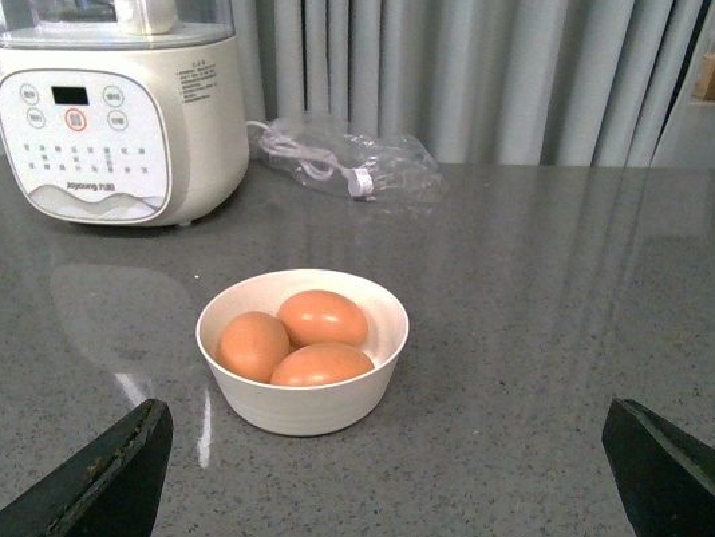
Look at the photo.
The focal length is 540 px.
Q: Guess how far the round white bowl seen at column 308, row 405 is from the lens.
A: The round white bowl seen at column 308, row 405 sits about 0.262 metres away.
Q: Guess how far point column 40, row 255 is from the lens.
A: Point column 40, row 255 sits about 0.467 metres away.
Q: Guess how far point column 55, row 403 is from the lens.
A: Point column 55, row 403 sits about 0.299 metres away.
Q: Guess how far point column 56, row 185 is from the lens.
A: Point column 56, row 185 sits about 0.466 metres away.
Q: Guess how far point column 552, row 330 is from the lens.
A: Point column 552, row 330 sits about 0.385 metres away.
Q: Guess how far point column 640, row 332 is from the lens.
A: Point column 640, row 332 sits about 0.385 metres away.
